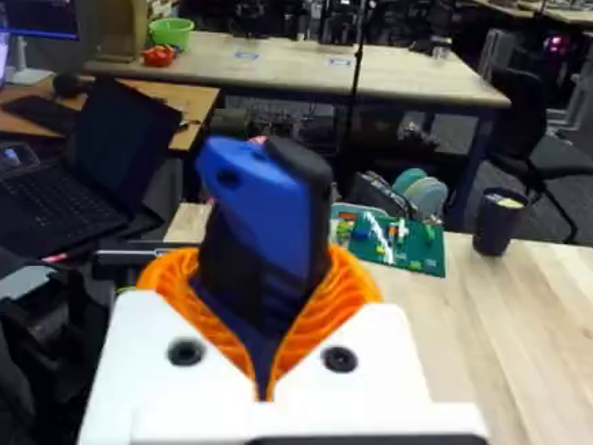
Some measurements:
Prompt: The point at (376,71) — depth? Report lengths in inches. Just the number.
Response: 90.4

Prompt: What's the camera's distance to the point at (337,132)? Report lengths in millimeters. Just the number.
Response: 2715

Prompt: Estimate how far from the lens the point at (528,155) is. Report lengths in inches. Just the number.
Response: 87.6

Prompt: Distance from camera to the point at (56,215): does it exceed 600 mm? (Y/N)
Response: Y

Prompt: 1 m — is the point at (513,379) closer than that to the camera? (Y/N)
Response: Y

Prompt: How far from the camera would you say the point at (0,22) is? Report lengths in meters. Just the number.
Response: 1.610

